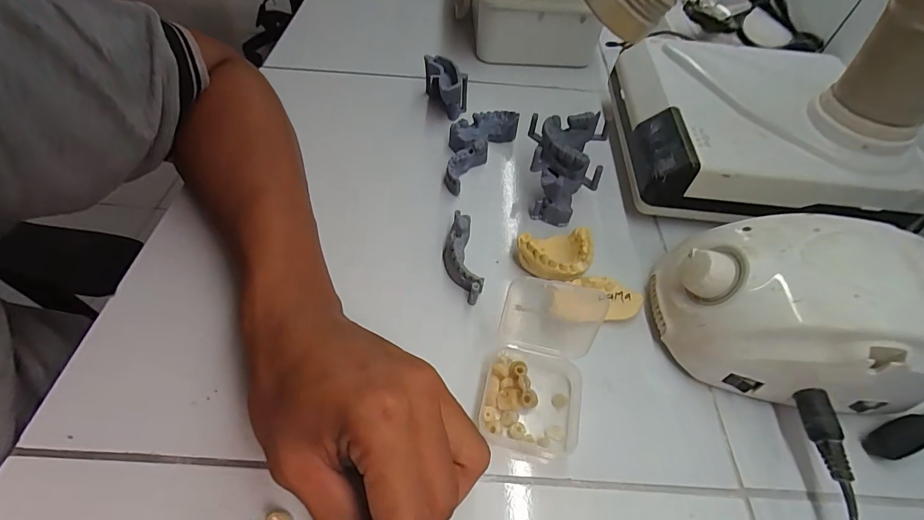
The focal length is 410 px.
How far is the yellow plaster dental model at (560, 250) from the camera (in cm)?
30.2
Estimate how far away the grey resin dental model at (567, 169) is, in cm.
33.5
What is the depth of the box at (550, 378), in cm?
26.1
